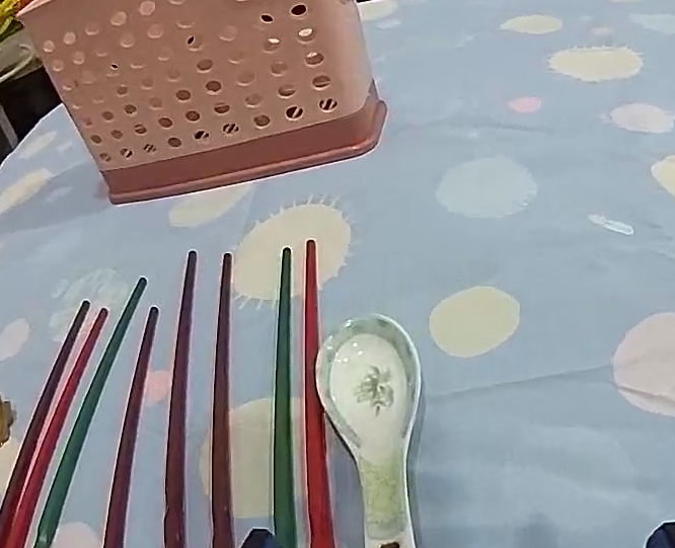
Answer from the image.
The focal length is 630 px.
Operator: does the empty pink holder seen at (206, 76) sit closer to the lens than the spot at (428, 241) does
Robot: nope
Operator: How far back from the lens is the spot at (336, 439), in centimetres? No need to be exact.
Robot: around 22 cm
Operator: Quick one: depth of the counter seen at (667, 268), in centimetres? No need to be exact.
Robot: around 23 cm
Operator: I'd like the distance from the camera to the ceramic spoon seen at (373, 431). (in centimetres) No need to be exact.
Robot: around 21 cm
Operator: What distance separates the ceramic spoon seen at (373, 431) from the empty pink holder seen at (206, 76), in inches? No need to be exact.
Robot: around 8 in
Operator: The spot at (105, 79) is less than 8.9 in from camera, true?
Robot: nope
